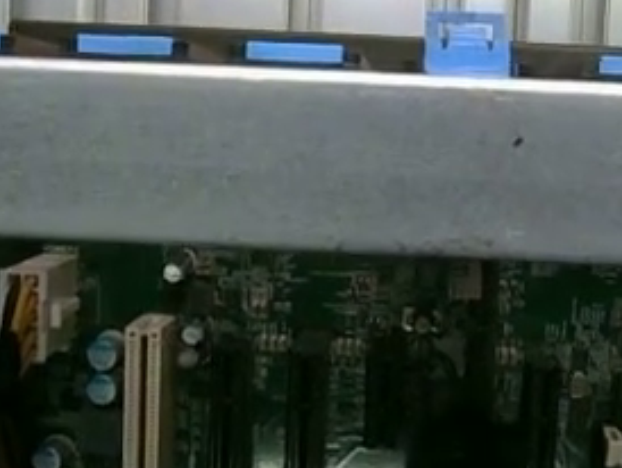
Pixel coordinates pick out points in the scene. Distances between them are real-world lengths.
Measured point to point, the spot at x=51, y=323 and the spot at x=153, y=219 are 15.3 cm apart.
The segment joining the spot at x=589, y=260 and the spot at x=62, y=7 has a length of 21.3 cm.
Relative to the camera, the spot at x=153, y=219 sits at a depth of 8.6 cm.
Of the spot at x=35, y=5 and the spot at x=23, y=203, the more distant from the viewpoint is the spot at x=35, y=5.
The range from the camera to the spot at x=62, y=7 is 25.9 cm.
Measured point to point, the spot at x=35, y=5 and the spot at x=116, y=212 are 19.5 cm apart.
